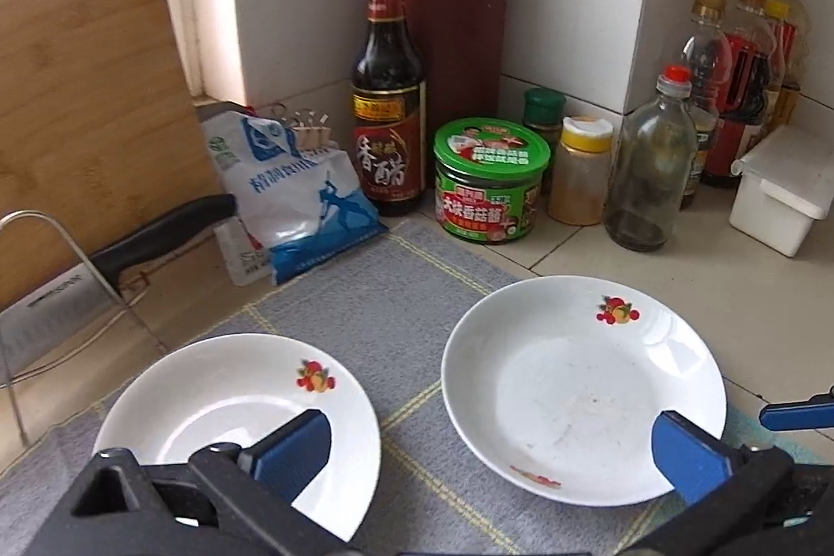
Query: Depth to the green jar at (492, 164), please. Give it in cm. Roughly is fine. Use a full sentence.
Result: In this image, the depth of the green jar at (492, 164) is roughly 41 centimetres.
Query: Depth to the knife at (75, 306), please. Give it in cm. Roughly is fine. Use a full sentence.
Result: In this image, the depth of the knife at (75, 306) is roughly 27 centimetres.
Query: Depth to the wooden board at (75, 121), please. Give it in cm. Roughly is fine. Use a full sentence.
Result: In this image, the depth of the wooden board at (75, 121) is roughly 25 centimetres.
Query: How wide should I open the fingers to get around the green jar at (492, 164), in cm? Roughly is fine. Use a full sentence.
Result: From the image, the width of the green jar at (492, 164) is estimated at 9 centimetres.
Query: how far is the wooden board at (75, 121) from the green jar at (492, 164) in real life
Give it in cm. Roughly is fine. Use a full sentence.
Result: The Euclidean distance from the green jar at (492, 164) to the wooden board at (75, 121) measures 34 centimetres.
